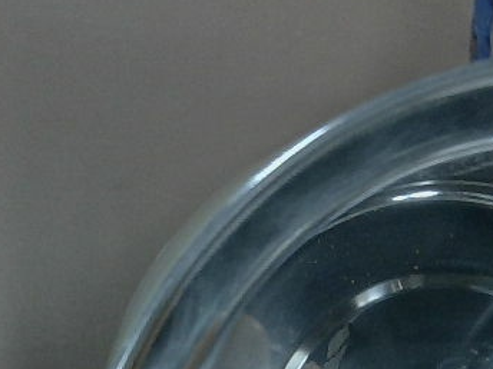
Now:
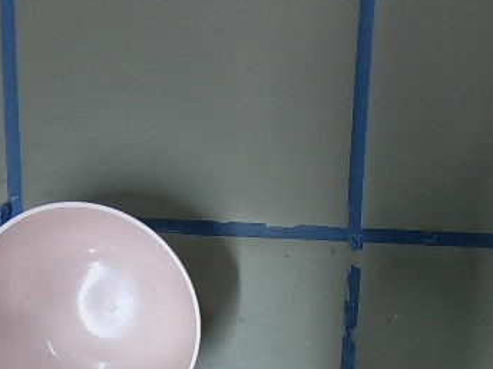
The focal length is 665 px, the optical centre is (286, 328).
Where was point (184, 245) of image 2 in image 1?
out of view
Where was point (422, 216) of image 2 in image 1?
out of view
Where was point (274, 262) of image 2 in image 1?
out of view
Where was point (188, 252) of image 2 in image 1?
out of view
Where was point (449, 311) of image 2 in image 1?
out of view
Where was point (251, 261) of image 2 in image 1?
out of view
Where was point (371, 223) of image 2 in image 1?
out of view
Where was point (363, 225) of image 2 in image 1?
out of view
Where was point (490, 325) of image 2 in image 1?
out of view
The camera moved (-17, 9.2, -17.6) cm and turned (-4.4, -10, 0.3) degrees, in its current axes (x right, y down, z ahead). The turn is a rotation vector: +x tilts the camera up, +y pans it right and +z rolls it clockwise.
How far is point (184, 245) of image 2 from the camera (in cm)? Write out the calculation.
Match in image 1: out of view, so can't triangulate
Estimated depth ≈ 46.9 cm
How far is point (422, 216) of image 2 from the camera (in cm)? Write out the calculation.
Match in image 1: out of view, so can't triangulate
Estimated depth ≈ 46.2 cm
